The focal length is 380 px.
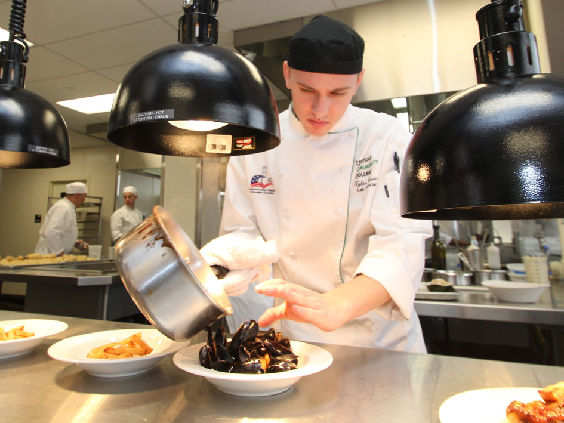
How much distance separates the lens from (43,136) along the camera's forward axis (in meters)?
0.89

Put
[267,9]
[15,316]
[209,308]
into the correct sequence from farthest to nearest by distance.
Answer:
[267,9], [15,316], [209,308]

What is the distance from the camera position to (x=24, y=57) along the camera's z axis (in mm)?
948

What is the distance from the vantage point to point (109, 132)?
2.32ft

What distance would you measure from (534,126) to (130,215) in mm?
5959

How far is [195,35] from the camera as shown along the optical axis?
0.71 meters

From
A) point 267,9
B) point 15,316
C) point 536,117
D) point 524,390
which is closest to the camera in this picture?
point 536,117

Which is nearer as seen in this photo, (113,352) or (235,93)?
(235,93)

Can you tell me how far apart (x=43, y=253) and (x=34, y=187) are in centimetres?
262

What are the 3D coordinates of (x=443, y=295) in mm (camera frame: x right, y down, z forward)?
(863, 454, 2112)

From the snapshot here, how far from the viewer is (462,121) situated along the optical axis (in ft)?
1.49

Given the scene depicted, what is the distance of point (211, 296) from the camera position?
574 millimetres

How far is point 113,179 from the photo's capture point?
21.7 feet

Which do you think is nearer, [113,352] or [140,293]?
[140,293]

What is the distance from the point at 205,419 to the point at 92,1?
9.93 ft

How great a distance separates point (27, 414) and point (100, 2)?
2914mm

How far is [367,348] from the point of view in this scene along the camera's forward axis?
1029 millimetres

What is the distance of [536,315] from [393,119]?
4.01 feet

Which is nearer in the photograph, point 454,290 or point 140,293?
point 140,293

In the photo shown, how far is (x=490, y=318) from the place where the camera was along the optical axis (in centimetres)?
196

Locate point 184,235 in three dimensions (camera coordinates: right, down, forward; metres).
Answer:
(-0.22, 0.05, 0.83)

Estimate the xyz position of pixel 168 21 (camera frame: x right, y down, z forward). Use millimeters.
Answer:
(-904, -1512, 2936)

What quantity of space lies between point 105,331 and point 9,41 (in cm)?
80
